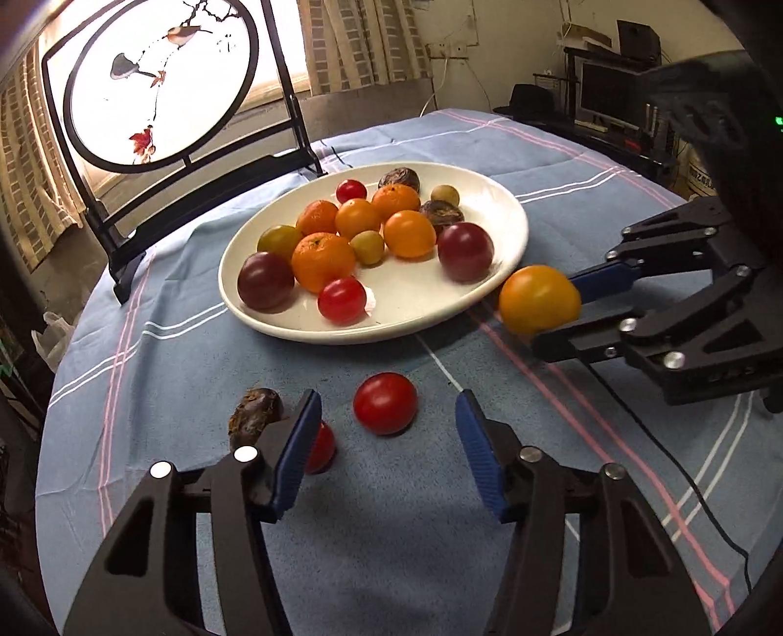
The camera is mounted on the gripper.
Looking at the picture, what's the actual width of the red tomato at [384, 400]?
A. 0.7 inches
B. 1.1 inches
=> B
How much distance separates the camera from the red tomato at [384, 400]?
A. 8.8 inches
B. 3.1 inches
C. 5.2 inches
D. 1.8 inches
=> C
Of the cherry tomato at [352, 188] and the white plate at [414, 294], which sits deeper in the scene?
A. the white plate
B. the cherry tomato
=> B
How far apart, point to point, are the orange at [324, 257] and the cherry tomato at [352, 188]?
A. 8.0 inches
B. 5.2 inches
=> B
